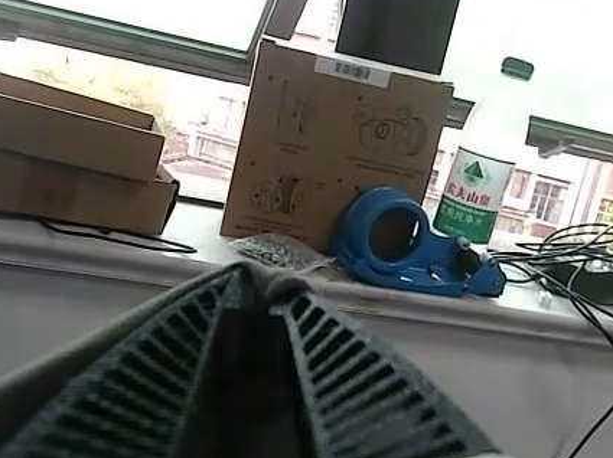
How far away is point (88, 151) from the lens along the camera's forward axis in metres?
0.54

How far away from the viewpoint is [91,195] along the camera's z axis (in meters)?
0.56

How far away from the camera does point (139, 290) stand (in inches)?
21.90

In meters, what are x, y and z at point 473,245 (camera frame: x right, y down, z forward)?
(0.183, 0.018, 0.731)

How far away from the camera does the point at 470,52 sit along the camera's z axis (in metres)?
1.02

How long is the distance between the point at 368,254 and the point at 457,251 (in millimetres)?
105

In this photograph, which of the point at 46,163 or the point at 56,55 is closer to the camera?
the point at 46,163

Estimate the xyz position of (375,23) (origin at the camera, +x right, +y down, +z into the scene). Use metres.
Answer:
(0.086, -0.255, 0.800)

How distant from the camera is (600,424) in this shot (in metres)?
0.74

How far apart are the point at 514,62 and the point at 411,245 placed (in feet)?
0.81

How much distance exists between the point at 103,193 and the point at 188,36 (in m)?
0.43

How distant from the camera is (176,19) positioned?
0.91 m

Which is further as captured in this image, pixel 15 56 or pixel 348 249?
pixel 15 56

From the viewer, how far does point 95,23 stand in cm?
86.3

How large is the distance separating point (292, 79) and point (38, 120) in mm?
240

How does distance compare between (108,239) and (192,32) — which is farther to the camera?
(192,32)

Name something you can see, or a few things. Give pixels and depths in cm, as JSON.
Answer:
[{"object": "blue tape dispenser", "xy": [408, 248], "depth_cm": 68.3}, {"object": "green-labelled plastic bottle", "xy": [478, 180], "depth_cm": 73.2}]

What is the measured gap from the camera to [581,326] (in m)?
0.69
